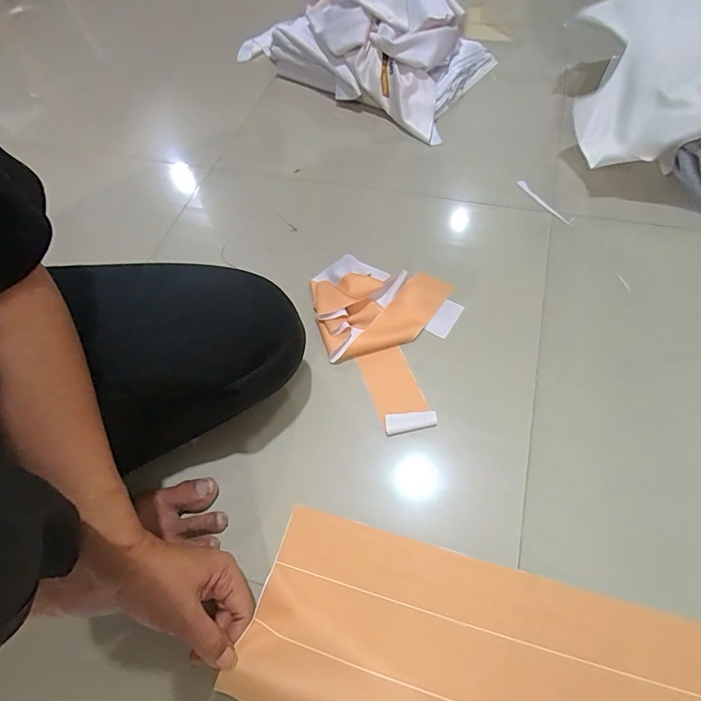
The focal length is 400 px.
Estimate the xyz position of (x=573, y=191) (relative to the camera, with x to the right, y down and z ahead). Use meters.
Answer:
(0.368, -0.260, 0.655)

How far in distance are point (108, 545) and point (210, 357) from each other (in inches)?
6.82

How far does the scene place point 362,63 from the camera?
775 mm

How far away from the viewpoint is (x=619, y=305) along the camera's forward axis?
57.9 cm

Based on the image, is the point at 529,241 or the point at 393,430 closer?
the point at 393,430

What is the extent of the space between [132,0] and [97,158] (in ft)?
2.047

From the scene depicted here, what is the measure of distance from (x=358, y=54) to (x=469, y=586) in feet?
2.868

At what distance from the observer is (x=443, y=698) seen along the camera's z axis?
13.34 inches

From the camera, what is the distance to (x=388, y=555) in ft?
1.339

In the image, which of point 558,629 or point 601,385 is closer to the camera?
point 558,629

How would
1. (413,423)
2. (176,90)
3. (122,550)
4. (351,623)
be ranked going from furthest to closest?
(176,90)
(413,423)
(351,623)
(122,550)

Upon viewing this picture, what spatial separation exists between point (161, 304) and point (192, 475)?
199 mm

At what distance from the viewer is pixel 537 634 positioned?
0.354 meters

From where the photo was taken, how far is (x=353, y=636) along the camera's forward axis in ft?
1.213

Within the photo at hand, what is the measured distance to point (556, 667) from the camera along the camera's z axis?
0.340 meters

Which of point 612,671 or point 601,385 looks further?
point 601,385

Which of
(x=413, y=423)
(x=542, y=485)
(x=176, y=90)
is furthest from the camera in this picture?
(x=176, y=90)

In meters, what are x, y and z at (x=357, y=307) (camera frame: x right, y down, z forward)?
(0.011, -0.058, 0.560)

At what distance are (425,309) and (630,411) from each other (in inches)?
14.27

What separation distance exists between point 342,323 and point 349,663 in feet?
1.221

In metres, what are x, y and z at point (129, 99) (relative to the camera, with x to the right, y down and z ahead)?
(-0.967, -1.098, 1.879)

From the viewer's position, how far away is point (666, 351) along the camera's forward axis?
57.4 centimetres

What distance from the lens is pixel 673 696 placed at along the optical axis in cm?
31.7
